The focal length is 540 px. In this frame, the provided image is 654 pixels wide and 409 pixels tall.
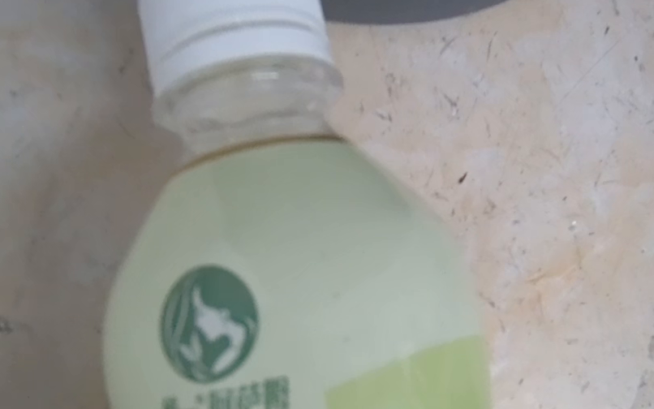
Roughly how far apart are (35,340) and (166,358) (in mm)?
60

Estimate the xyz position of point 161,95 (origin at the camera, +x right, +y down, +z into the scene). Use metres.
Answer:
(-0.024, -0.014, 0.084)

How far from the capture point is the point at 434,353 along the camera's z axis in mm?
66

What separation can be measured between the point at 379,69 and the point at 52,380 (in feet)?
0.32

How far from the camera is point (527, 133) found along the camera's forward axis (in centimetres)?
14.9

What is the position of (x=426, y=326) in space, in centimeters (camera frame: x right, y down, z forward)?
(1.3, 1.5, 6.7)

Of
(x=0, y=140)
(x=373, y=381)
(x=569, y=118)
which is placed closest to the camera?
(x=373, y=381)

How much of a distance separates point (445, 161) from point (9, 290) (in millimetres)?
102

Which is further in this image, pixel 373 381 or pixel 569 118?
pixel 569 118

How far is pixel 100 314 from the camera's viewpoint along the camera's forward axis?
0.11 metres

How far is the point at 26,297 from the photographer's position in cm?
10.9

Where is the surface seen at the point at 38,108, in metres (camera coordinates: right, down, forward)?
(-0.057, -0.017, 0.115)

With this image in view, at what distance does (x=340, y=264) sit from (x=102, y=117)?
75 mm

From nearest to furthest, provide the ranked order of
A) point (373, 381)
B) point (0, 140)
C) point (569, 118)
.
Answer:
point (373, 381), point (0, 140), point (569, 118)

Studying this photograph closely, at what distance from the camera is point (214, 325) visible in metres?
0.06

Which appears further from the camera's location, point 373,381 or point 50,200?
point 50,200

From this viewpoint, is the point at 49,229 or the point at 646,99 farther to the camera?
the point at 646,99

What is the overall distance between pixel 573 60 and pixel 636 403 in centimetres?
9.2

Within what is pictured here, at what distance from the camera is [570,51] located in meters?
0.16

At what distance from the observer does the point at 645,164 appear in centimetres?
15.9

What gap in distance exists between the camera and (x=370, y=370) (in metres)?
0.06

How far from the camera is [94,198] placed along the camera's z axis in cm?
11.5
